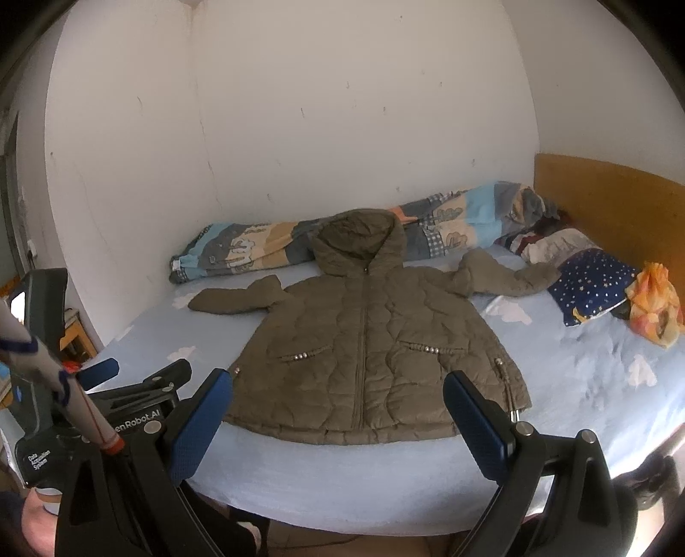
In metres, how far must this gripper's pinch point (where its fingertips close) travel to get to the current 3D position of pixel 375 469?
0.276

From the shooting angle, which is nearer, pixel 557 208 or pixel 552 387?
pixel 552 387

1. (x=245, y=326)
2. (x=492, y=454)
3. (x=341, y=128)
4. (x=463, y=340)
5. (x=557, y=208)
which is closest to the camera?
(x=492, y=454)

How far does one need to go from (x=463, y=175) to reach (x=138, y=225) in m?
1.599

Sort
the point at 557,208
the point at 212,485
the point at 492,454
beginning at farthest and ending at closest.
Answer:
the point at 557,208 > the point at 212,485 > the point at 492,454

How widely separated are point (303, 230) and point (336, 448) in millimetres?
833

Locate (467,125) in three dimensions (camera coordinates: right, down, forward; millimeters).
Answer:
(666, -885, 1039)

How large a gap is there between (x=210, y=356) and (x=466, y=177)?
55.07 inches

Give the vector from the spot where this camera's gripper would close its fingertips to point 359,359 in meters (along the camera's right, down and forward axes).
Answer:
(0.037, 0.080, 0.351)

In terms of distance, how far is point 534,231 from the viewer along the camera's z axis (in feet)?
2.691

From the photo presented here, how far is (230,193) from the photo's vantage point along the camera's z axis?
1.393 meters

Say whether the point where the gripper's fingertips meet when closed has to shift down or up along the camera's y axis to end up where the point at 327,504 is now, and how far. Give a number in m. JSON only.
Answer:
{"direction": "down", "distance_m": 0.243}

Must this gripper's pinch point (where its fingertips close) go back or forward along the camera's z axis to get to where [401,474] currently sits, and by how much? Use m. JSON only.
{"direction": "forward", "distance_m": 0.164}

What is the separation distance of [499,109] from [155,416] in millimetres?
1663

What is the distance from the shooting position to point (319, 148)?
122.7 centimetres

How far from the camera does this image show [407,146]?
115.9 cm

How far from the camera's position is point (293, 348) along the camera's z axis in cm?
53.3

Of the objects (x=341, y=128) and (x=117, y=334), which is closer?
(x=117, y=334)

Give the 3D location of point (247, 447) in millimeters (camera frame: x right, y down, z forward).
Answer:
(-149, 246, 362)

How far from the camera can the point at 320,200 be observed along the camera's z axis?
1.366 m

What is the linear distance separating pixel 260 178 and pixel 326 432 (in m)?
1.374

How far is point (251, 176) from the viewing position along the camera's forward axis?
133.8cm

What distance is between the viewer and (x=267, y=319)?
0.634 meters

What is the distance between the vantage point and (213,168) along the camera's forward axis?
1321 millimetres

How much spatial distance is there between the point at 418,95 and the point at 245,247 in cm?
114.2

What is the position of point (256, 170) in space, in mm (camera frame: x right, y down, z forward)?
(-465, -708, 1317)

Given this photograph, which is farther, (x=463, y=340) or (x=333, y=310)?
(x=333, y=310)
